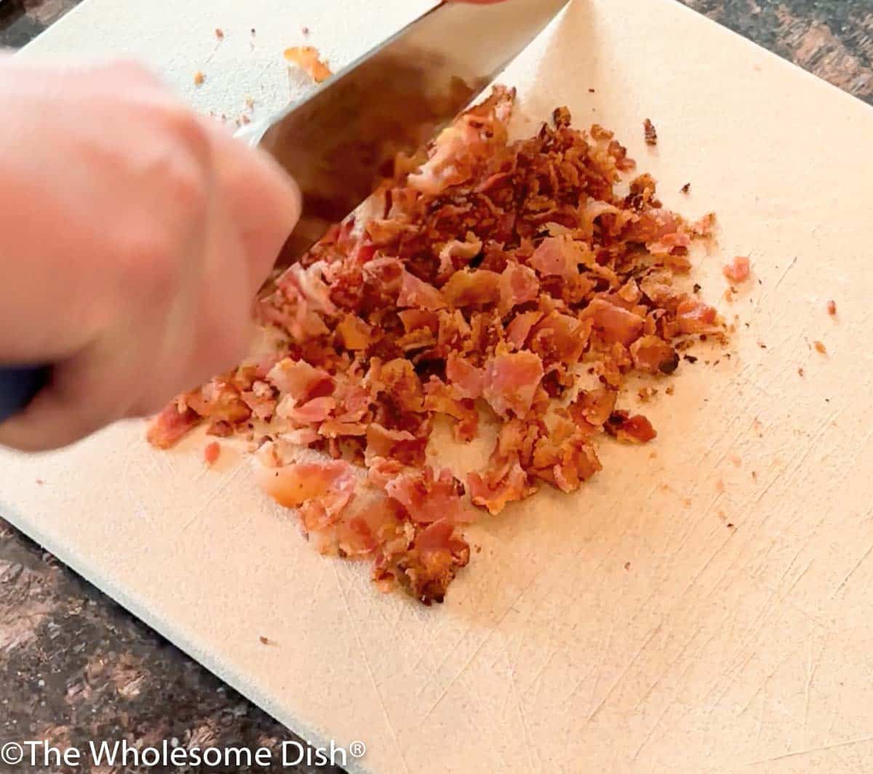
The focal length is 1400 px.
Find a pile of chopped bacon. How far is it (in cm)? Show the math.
Location: (459, 342)
Opposite edges: (271, 495), (651, 180)
Apparent size = √((651 - 271)² + (495 - 180)²) = 494 px
Actual size ≈ 17.2 cm
Distance from the camera = focal length × actual size / apparent size = 1400 × 17.2 / 494 = 48.7 cm
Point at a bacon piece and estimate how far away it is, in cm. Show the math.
Location: (310, 485)
Opposite edges: (254, 478), (353, 489)
Apparent size = √((353 - 254)² + (489 - 478)²) = 100 px
Actual size ≈ 3.3 cm
Distance from the camera = focal length × actual size / apparent size = 1400 × 3.3 / 100 = 46.2 cm
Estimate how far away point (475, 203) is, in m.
0.508
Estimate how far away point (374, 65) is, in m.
0.461
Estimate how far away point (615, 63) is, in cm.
54.5
